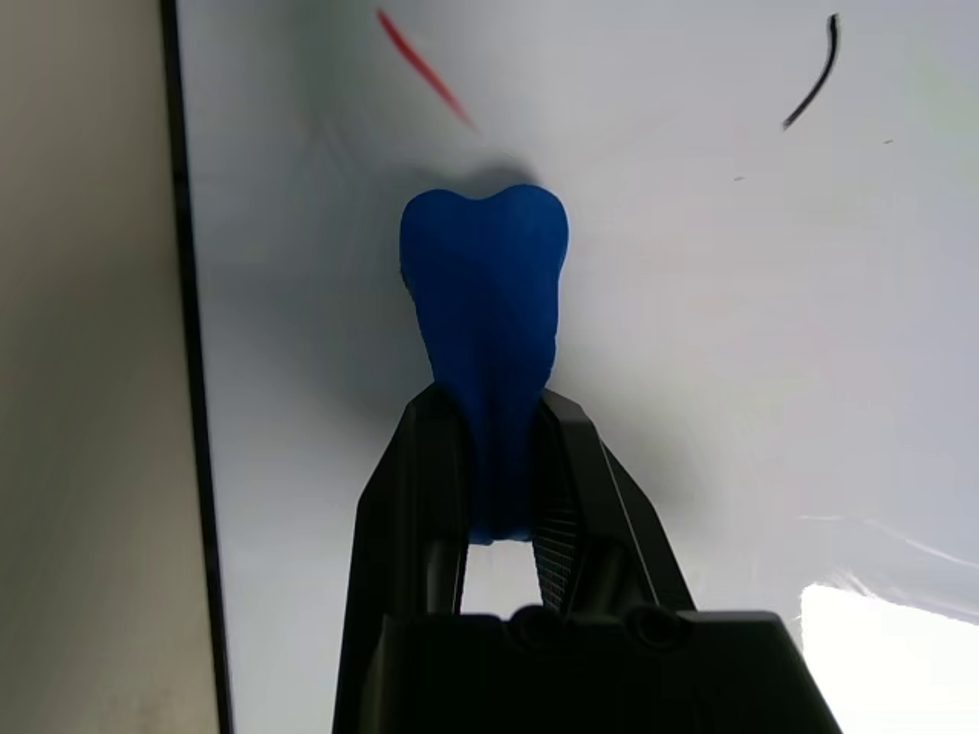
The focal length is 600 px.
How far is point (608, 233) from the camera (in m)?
0.138
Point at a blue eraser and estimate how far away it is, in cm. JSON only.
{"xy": [481, 259], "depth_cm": 11.8}
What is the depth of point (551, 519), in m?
0.103
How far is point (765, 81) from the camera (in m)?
0.128
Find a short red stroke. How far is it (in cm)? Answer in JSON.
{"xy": [389, 26], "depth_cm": 13.1}
